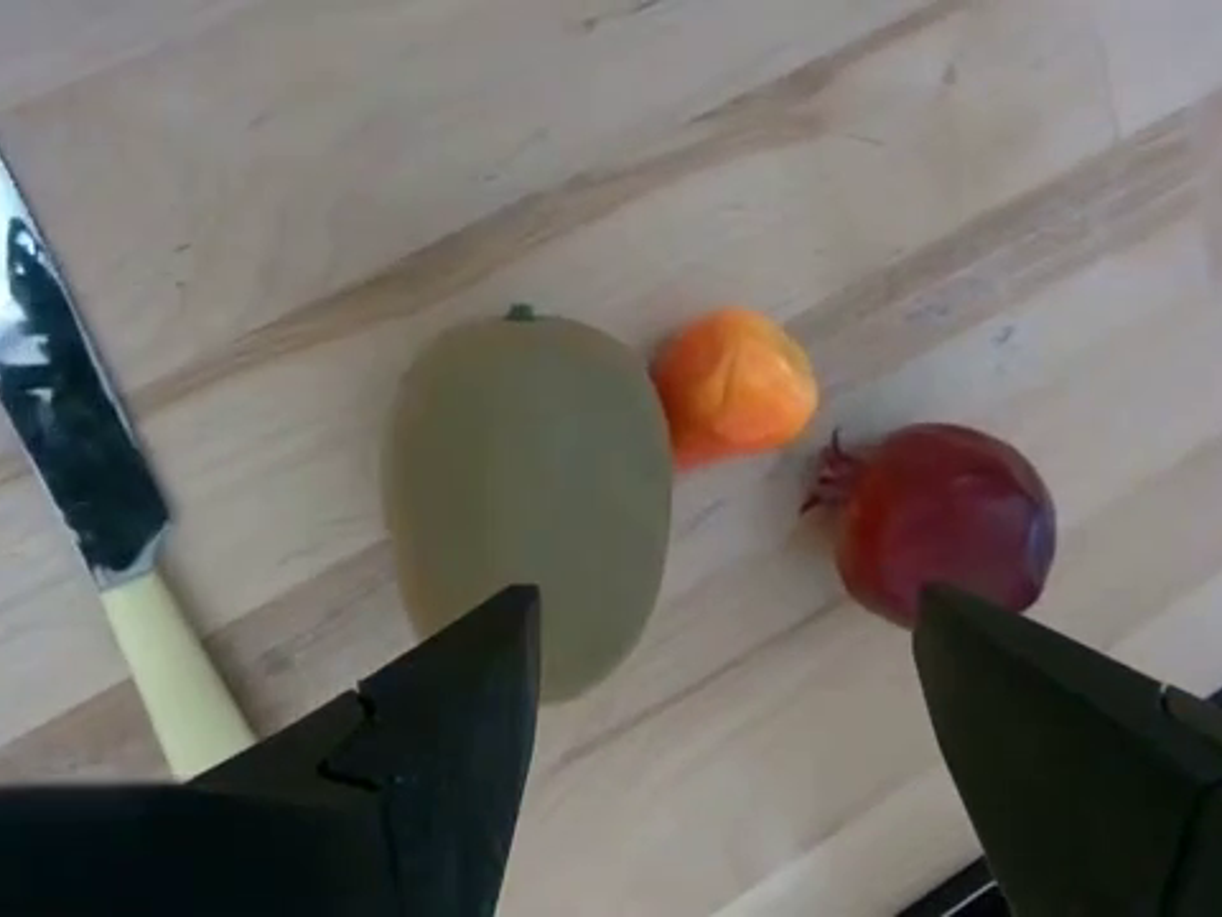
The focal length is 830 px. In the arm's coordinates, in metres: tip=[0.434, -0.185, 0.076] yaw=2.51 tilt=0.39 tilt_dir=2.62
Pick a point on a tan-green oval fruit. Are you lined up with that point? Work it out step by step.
Tan-green oval fruit: at (525, 459)
Where the gripper would land: (635, 526)
Offset right in the picture ≈ -0.017 m
Offset up in the picture ≈ 0.013 m
Picture right, in the arm's axes = (cos(yaw), sin(yaw)) = (cos(2.51), sin(2.51)) = (-0.807, 0.590)
Picture up, in the arm's axes = (-sin(yaw), cos(yaw)) = (-0.590, -0.807)
Move = offset right × picture right + offset up × picture up = -0.017 × (-0.807, 0.590) + 0.013 × (-0.590, -0.807) = (0.006, -0.021) m
Target = tip + move = (0.434, -0.185) + (0.006, -0.021) = (0.440, -0.206) m
Distance to move = √(0.006² + (-0.021)²) = 0.022 m
Lined up (within 0.02 m)? 0.022 ≥ 0.02, so no
